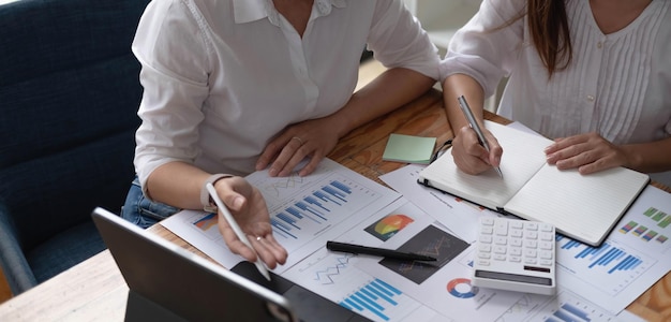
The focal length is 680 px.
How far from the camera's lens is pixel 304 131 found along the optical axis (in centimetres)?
127

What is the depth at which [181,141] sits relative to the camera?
1.18 meters

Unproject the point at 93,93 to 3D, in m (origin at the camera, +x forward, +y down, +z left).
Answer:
(1.50, -0.15, 0.53)

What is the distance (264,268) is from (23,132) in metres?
0.77

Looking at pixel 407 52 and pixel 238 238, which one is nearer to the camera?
pixel 238 238

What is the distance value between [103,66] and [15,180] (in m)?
0.31

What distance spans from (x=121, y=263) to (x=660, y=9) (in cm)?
109

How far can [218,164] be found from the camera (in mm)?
1315

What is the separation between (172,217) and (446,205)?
1.45 feet

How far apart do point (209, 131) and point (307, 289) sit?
1.50ft

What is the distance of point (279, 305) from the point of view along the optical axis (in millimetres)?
615

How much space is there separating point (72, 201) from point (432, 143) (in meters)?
0.83

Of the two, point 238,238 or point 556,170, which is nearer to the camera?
point 238,238

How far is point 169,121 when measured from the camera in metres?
1.16

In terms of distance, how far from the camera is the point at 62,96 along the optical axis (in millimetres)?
1461

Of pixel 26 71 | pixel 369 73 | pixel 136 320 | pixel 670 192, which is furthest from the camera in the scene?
pixel 369 73

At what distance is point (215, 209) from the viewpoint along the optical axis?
108 cm

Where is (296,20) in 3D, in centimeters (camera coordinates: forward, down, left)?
(125, -26, 7)

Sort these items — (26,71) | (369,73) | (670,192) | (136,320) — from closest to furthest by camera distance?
(136,320)
(670,192)
(26,71)
(369,73)

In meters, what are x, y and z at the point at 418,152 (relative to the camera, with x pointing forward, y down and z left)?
(1.24, -0.01, -0.15)

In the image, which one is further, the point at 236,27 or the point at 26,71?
the point at 26,71

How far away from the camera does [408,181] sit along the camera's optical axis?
3.82 feet

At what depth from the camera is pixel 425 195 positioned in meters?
1.13
